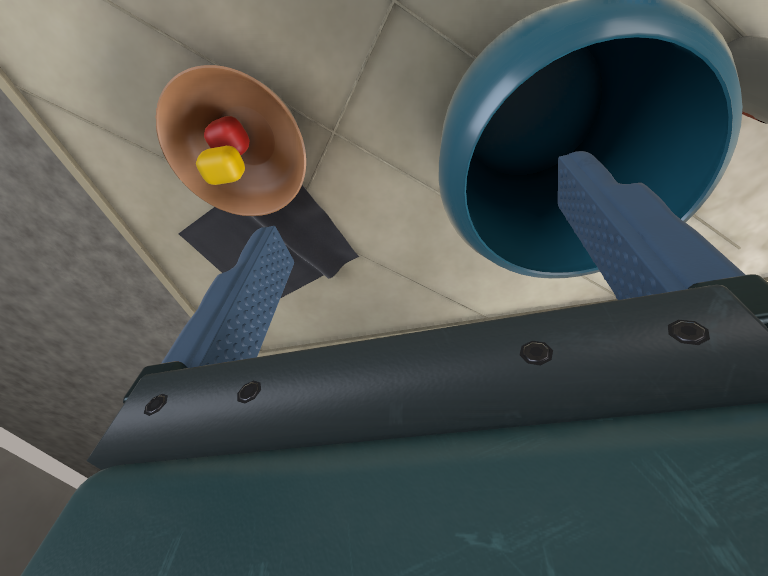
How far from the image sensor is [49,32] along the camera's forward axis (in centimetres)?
38.8

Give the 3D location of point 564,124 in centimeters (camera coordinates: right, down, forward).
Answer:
(19.7, -17.8, 40.7)

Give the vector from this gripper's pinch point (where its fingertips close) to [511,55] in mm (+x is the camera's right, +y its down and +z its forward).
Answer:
(70, -119, 88)

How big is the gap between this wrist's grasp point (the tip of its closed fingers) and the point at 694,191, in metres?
0.28

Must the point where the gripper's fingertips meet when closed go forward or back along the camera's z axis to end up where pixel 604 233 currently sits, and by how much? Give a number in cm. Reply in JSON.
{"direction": "back", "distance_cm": 4.8}

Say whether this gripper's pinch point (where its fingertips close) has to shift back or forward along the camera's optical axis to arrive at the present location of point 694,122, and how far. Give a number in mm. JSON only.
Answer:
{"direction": "forward", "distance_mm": 144}

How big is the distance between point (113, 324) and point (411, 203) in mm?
1873

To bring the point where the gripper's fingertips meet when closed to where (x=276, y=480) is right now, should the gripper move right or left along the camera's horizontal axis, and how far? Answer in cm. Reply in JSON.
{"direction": "left", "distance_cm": 2.6}

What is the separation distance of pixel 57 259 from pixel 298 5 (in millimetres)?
1737

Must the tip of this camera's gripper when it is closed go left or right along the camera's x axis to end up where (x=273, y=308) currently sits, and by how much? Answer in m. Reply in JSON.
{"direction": "left", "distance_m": 0.052}

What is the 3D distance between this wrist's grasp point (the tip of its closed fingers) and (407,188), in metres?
0.34

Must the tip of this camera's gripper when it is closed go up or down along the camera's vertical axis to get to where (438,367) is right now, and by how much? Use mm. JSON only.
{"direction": "down", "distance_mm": 42}

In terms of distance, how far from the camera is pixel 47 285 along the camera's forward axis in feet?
5.39

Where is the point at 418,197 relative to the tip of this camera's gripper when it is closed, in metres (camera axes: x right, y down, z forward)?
(0.034, -0.087, 0.329)

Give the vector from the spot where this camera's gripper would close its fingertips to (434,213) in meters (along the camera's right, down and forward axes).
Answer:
(0.056, -0.069, 0.342)

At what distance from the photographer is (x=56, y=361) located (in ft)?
6.58

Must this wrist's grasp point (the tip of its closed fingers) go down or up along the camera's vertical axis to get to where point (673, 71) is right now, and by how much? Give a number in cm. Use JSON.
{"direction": "up", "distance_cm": 14.3}

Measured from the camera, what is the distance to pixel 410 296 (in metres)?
0.59

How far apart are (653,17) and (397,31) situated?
231 mm

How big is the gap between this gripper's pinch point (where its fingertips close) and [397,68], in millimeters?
310
